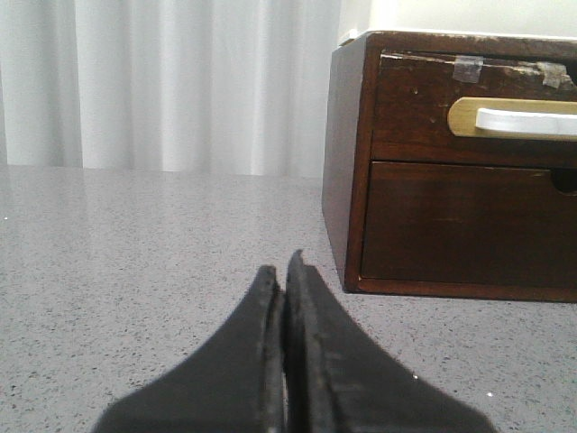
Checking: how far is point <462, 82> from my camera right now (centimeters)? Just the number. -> 33.3
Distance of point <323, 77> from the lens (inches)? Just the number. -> 29.8
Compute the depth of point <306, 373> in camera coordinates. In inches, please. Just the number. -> 3.1
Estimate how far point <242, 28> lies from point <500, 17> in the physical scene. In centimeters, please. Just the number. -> 48.4
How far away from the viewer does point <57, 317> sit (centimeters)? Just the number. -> 32.8
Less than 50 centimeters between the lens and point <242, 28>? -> no
